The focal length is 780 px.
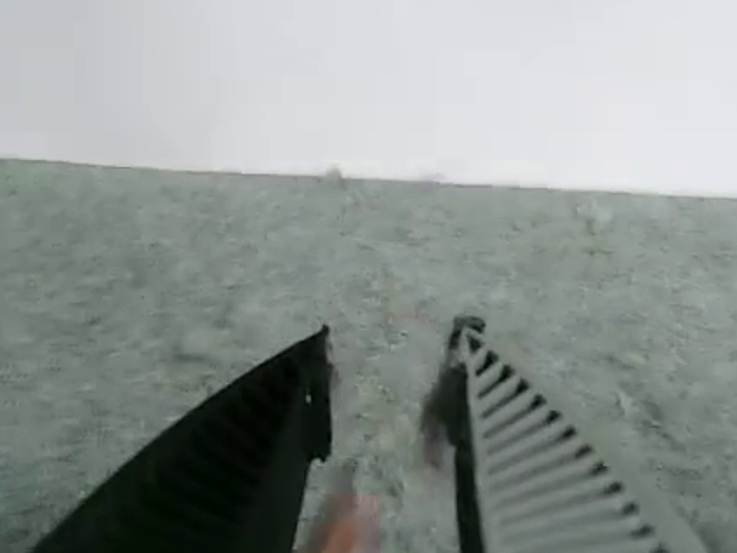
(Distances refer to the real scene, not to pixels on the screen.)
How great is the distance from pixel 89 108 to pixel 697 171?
374mm

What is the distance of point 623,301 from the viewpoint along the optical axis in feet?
1.31

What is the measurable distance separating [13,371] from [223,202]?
0.16 meters

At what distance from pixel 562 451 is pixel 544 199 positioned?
39.8 cm

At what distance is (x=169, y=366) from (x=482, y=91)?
0.793 feet

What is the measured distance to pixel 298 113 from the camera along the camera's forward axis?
0.47 meters

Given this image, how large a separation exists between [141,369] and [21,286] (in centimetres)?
9.3

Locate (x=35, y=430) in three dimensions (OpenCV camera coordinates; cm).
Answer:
(-13.2, 6.1, 31.3)

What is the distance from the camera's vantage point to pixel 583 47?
444 millimetres

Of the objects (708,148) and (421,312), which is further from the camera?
(708,148)

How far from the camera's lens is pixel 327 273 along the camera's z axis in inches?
16.07

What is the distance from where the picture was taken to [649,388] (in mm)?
349

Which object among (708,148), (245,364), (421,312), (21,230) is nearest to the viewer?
(245,364)

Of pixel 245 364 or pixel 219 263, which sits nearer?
pixel 245 364

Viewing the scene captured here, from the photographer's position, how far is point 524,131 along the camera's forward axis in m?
0.47

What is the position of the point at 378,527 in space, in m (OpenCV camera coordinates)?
(0.003, 0.089, 0.282)

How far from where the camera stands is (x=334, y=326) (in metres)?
0.37

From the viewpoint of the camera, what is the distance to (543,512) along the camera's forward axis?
8.9cm

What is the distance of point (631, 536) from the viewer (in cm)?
8.5

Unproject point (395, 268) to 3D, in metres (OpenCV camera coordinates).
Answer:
(0.014, -0.004, 0.415)

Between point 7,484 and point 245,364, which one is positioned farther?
point 245,364

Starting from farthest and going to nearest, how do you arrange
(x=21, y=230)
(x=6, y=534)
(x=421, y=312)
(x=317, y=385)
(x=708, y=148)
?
(x=708, y=148) → (x=21, y=230) → (x=421, y=312) → (x=6, y=534) → (x=317, y=385)

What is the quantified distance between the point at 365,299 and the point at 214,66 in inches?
6.70
